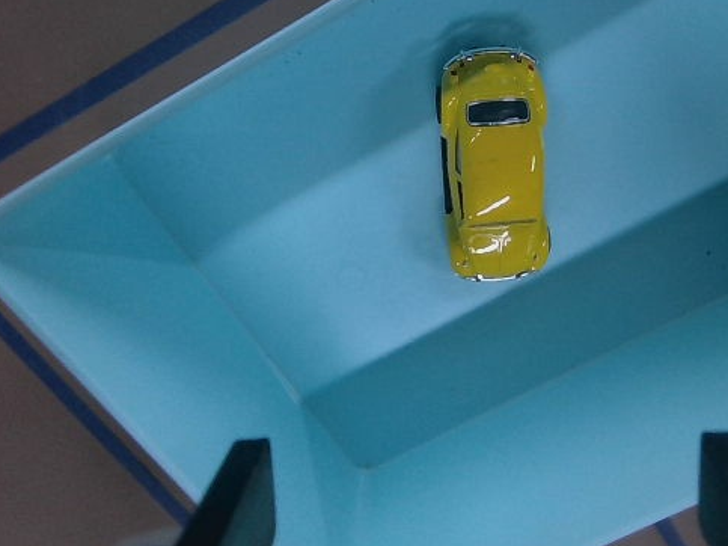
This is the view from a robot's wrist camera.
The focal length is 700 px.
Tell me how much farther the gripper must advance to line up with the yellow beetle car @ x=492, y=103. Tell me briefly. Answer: 0.138 metres ahead.
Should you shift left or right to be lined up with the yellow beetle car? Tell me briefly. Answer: Confirmed: right.
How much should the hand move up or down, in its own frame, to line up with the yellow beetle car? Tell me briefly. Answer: Looks like 0.082 metres up.
